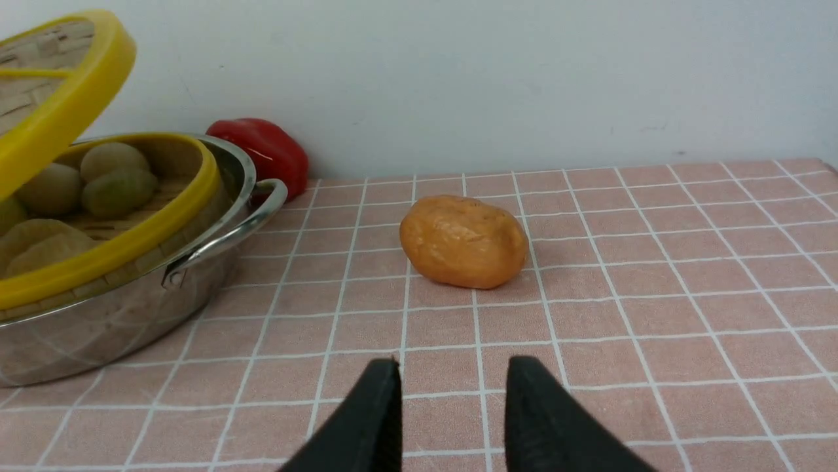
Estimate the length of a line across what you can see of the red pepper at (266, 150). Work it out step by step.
Actual span ≈ 8.6 cm
Endpoints: (230, 120), (306, 184)
Span in pixels = sqrt((306 - 230)^2 + (184 - 120)^2) = 99 px
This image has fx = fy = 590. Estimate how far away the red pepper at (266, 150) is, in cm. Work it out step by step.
Depth = focal length * actual span / span in pixels = 590 * 8.6 / 99 = 51.3 cm
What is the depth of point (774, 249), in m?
0.426
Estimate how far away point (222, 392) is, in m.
0.354
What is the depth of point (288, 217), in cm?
53.1
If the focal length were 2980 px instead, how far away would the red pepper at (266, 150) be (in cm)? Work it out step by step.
Depth = focal length * actual span / span in pixels = 2980 * 8.6 / 99 = 258.9 cm
